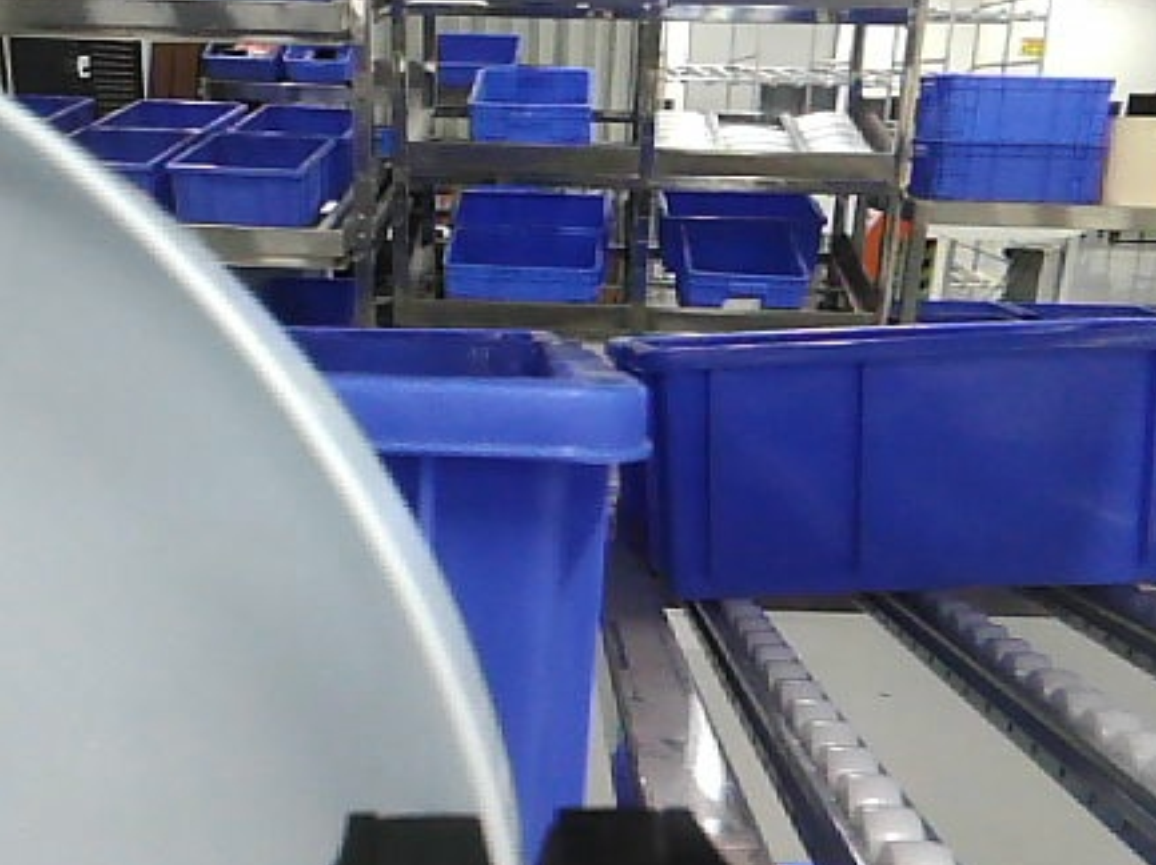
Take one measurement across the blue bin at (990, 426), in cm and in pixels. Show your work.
Real size ~ 17.7 cm
Edges: (987, 324), (996, 583)
Size in the image = sqrt((996 - 987)**2 + (583 - 324)**2) = 259 px
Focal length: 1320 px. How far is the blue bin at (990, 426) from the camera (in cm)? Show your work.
Distance = focal length * real size / size in the image = 1320 * 17.7 / 259 = 90.2 cm
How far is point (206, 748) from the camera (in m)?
0.136
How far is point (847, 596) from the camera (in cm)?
93.8
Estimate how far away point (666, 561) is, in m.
0.920
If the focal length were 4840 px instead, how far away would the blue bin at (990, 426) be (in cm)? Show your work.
Distance = focal length * real size / size in the image = 4840 * 17.7 / 259 = 330.8 cm
